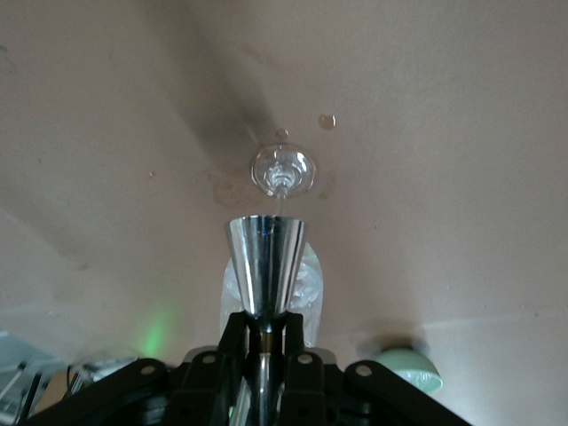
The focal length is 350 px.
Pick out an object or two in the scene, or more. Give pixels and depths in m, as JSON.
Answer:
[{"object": "shiny steel jigger", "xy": [265, 262], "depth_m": 0.153}]

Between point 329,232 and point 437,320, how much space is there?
282 mm

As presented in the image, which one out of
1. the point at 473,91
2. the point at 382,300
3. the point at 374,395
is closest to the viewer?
the point at 374,395

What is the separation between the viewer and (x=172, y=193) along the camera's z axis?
0.395 meters

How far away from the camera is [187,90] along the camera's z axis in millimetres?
307

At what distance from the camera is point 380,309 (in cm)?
54.7

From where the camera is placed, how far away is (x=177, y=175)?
1.235 feet

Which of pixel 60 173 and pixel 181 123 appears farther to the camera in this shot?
pixel 60 173

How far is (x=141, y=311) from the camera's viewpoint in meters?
0.593

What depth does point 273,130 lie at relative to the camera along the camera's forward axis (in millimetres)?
331

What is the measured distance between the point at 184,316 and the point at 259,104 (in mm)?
427

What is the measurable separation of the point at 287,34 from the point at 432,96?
0.446ft

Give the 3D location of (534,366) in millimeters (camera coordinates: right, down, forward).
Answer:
(482, 292, 663)

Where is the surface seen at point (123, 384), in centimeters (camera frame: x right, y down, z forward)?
(-4.9, 5.0, 10.2)

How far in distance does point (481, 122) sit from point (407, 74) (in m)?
0.088

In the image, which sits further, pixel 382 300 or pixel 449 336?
pixel 449 336

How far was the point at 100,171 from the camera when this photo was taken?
377 mm

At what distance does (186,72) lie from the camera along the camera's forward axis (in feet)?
0.969
